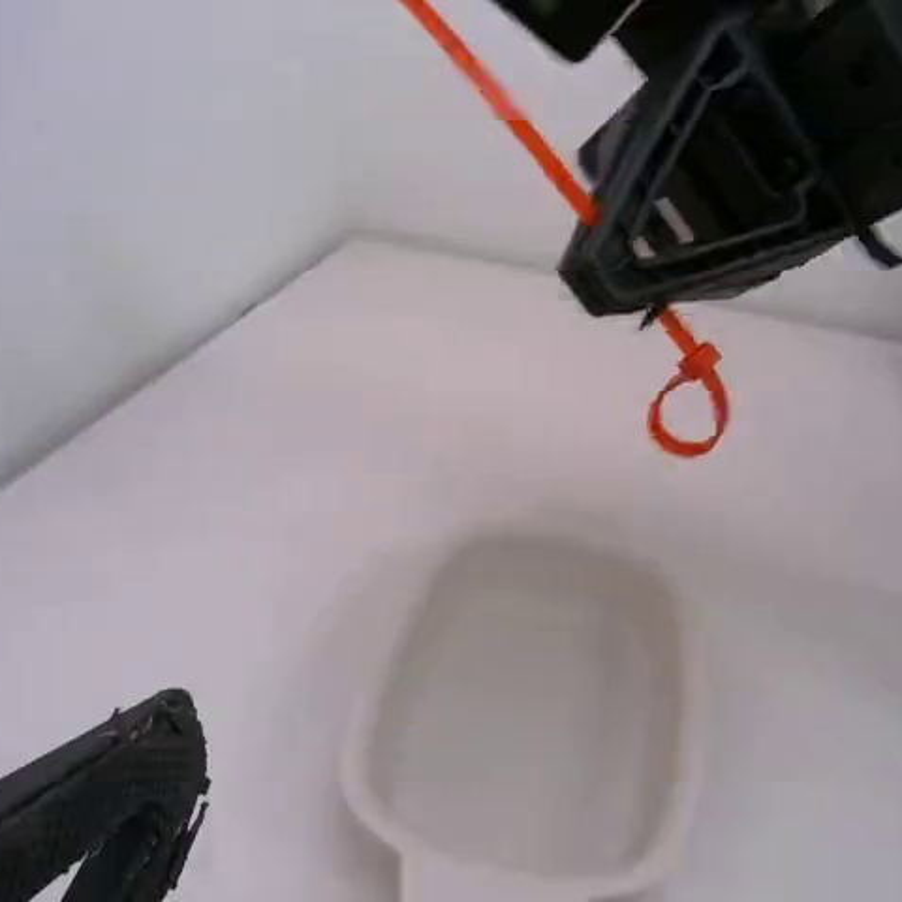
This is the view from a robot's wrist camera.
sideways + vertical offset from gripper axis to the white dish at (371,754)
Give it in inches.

You'd move 3.0 inches left and 6.6 inches down.

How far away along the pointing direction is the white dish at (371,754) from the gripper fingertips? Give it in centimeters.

Close to 14.4 centimeters.

